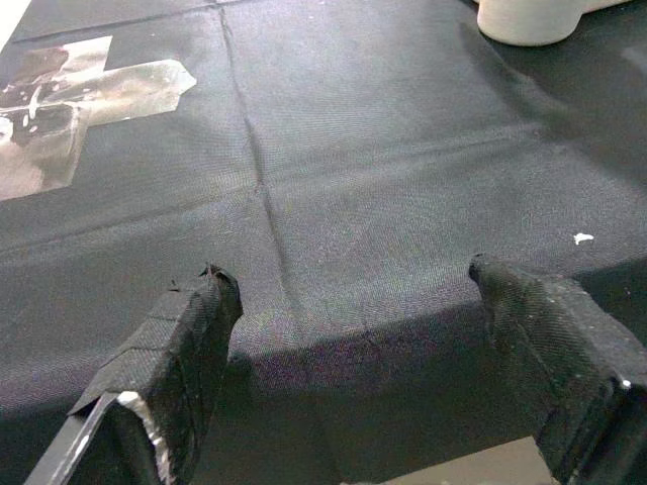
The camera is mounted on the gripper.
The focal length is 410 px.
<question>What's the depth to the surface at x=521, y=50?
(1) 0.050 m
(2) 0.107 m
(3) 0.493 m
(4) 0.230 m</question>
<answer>(4) 0.230 m</answer>
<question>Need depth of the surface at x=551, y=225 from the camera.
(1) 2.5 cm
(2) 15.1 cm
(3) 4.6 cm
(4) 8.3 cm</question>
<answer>(2) 15.1 cm</answer>
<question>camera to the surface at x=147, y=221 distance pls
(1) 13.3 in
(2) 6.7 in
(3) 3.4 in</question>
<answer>(2) 6.7 in</answer>
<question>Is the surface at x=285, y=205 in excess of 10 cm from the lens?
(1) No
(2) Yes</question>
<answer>(2) Yes</answer>
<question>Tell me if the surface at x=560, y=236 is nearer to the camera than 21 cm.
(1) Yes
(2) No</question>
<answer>(1) Yes</answer>
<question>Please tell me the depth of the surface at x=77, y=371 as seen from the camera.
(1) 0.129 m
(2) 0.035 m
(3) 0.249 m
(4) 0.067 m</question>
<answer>(1) 0.129 m</answer>
